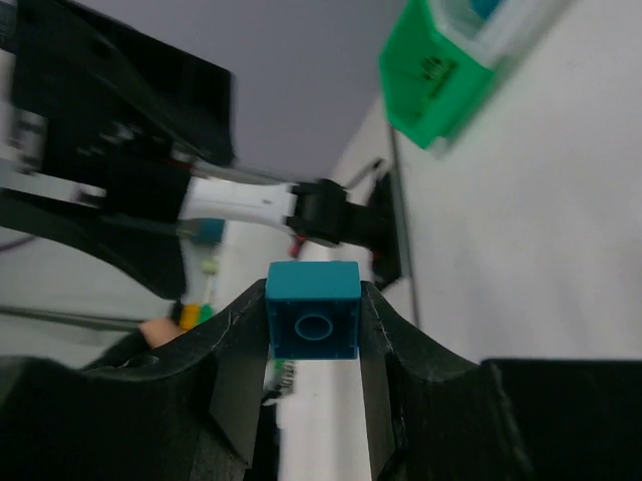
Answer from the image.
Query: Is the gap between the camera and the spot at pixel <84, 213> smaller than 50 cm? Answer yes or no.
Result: yes
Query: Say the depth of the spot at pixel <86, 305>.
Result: 239 cm.
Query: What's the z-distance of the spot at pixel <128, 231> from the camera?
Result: 23 cm from the camera.
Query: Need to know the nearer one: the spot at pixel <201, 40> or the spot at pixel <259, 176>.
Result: The closer one is the spot at pixel <201, 40>.
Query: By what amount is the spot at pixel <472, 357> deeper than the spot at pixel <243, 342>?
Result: My estimate is 28 cm.
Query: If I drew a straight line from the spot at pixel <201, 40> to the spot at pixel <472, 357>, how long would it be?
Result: It's about 66 cm.
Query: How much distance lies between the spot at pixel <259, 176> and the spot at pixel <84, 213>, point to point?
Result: I get 70 cm.
